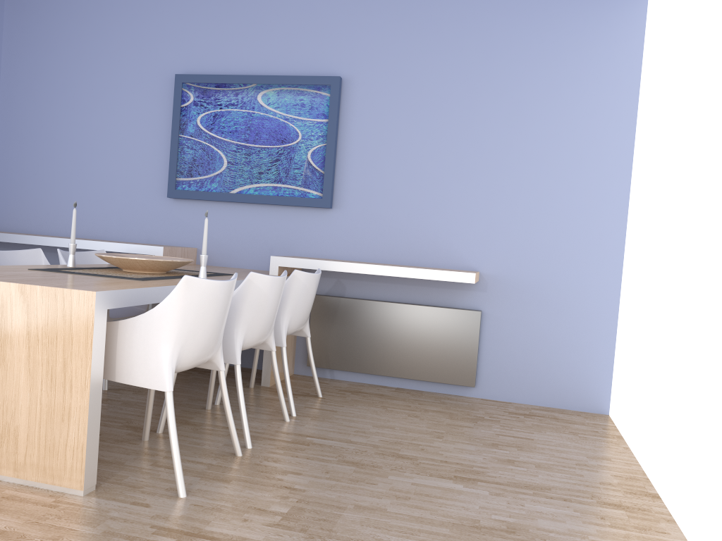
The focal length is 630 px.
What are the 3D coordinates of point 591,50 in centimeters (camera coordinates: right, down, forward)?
(146, -140, 396)

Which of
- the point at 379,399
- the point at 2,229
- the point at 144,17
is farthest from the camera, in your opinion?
the point at 2,229

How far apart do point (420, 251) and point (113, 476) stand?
2.47 metres

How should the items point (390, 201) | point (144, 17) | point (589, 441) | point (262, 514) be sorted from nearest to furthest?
point (262, 514) → point (589, 441) → point (390, 201) → point (144, 17)

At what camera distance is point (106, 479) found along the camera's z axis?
2.34m

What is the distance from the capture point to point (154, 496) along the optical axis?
223 cm

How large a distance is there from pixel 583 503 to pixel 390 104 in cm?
281

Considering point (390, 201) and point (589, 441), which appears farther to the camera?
point (390, 201)

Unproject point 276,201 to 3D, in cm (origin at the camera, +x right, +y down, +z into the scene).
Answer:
(-60, -49, 440)

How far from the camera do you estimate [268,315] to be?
3.01 metres

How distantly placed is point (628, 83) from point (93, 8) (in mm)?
3918

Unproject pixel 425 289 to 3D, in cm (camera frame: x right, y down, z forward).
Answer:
(44, 13, 423)

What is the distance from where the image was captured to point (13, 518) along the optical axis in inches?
77.8

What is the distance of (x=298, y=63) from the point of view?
14.5 ft

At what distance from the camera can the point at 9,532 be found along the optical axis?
189 centimetres

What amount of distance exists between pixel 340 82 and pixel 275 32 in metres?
0.64

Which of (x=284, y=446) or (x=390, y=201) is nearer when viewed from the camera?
(x=284, y=446)

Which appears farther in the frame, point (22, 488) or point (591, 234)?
point (591, 234)

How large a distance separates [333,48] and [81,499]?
3.30m

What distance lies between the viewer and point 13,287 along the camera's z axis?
2.23m

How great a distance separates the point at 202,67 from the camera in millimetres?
4588

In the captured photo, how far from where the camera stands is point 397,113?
426 centimetres

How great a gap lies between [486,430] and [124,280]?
2.02m
